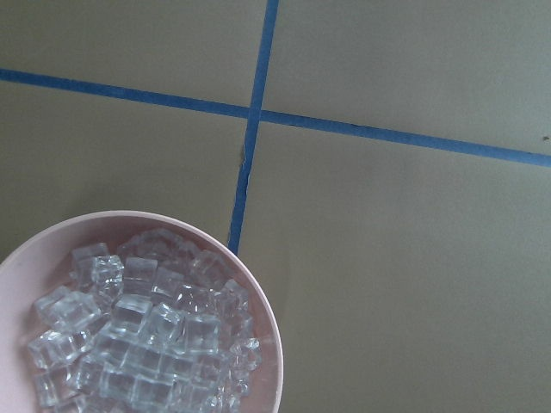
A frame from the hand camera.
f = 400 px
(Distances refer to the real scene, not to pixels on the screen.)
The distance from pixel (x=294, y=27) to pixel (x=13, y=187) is 11.2 inches.
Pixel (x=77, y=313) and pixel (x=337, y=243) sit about 8.3 inches from each other.
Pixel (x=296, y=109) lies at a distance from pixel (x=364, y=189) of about 3.7 inches.
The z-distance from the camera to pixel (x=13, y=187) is 13.6 inches.
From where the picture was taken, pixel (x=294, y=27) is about 14.0 inches away.
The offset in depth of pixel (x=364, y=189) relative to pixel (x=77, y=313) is 2.7 inches.
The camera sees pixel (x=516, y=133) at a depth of 14.1 inches.
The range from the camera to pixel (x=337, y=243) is 13.8 inches.
